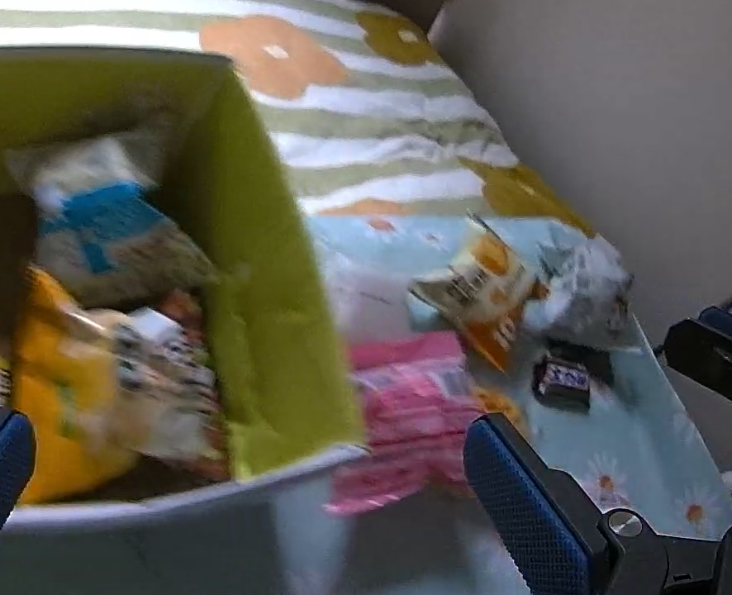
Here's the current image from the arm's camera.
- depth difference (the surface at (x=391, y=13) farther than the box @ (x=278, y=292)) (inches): 38
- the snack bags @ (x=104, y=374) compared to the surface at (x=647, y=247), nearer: snack bags @ (x=104, y=374)
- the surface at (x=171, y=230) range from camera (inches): 11
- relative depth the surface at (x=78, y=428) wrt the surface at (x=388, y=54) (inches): -35
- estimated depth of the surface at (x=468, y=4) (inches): 50
